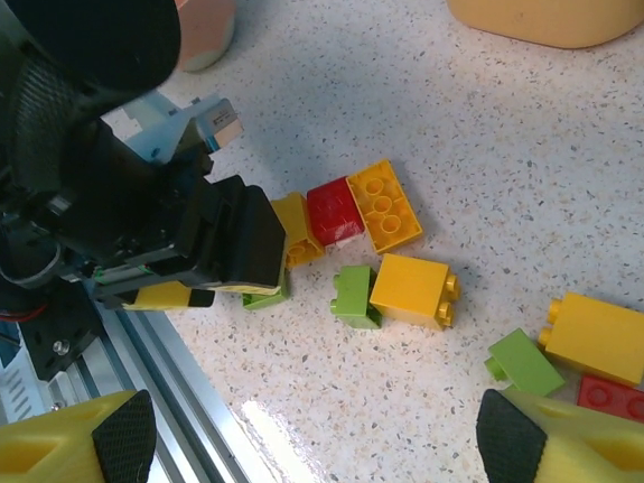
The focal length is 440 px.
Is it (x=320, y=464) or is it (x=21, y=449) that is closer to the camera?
(x=21, y=449)

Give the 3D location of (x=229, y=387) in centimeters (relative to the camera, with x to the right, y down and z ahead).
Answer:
(-6.5, 10.2, 30.1)

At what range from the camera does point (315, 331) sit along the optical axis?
0.963 feet

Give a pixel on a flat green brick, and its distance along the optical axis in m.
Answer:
(526, 363), 0.210 m

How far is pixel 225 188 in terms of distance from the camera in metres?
0.231

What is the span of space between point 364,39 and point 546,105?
0.171 m

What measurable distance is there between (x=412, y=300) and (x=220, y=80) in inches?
12.87

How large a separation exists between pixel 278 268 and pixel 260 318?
83 millimetres

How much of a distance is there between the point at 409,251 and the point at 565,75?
0.160 m

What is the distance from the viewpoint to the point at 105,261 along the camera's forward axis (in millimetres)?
206

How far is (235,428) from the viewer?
0.288 m

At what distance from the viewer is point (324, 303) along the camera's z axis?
300 millimetres

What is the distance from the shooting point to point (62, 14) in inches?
4.14

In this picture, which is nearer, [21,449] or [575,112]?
[21,449]

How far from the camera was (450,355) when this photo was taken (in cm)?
25.4

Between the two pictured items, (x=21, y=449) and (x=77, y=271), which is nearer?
(x=21, y=449)

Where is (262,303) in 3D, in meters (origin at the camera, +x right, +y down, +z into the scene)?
(-0.042, 0.043, 0.307)

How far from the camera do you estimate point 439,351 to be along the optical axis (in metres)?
0.257
